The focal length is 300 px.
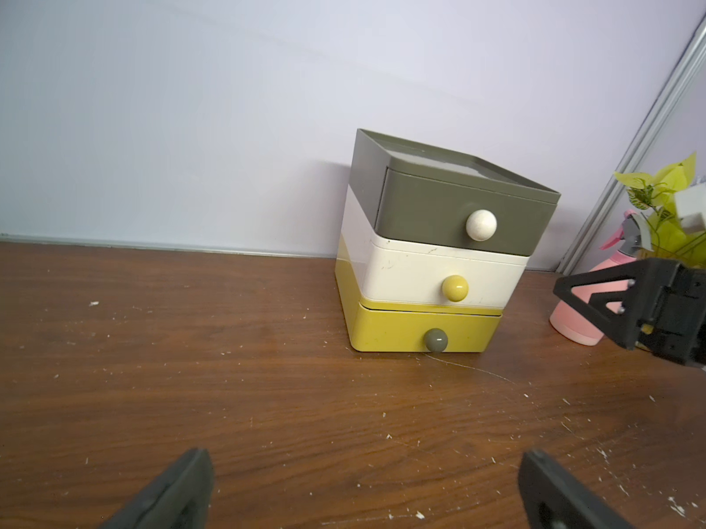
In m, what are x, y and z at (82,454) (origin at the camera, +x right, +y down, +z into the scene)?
(-0.201, 0.133, 0.226)

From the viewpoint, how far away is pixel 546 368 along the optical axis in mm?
402

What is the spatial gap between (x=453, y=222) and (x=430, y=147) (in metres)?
0.205

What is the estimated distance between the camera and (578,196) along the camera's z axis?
70.3 centimetres

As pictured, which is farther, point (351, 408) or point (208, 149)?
point (208, 149)

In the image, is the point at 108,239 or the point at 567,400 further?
the point at 108,239

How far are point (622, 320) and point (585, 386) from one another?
0.815 feet

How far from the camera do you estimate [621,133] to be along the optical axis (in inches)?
25.63

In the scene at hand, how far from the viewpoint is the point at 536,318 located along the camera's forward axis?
52.0 centimetres

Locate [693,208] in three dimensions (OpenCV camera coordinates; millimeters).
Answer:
(276, -43, 226)

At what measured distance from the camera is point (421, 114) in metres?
0.526

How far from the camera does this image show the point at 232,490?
0.715 ft

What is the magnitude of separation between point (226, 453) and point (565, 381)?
424 millimetres

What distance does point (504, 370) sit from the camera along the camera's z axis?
0.385 metres

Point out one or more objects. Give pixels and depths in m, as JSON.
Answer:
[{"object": "white knob", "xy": [481, 225], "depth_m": 0.290}]

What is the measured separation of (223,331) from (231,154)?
0.265m

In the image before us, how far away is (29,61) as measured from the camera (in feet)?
1.285

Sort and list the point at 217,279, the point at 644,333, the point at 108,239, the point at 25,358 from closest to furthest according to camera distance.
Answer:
the point at 644,333 → the point at 25,358 → the point at 217,279 → the point at 108,239
